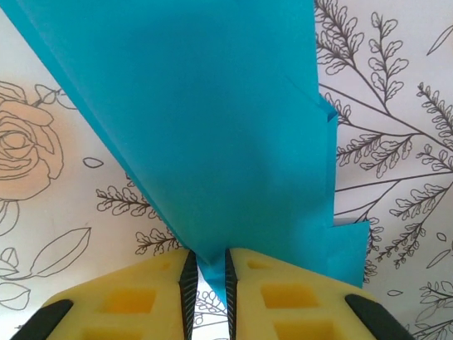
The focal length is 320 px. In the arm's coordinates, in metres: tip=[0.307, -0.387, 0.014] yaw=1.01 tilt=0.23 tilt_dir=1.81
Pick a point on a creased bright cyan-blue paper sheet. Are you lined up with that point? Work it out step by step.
Creased bright cyan-blue paper sheet: pixel (178, 46)
Going straight down, the gripper lands at: (209, 262)
Offset right in the picture ≈ -0.007 m
Offset up in the picture ≈ 0.060 m
Picture right, in the arm's axes = (cos(yaw), sin(yaw)) = (cos(1.01), sin(1.01)) = (0.532, 0.847)
Picture up, in the arm's axes = (-sin(yaw), cos(yaw)) = (-0.847, 0.532)
Move = offset right · picture right + offset up · picture up = -0.007 · (0.532, 0.847) + 0.060 · (-0.847, 0.532) = (-0.055, 0.026) m
Goal = tip + move = (0.307, -0.387) + (-0.055, 0.026) = (0.252, -0.361) m
Distance to move = √((-0.055)² + 0.026²) = 0.061 m
Lined up (within 0.02 m)? 0.061 ≥ 0.02, so no
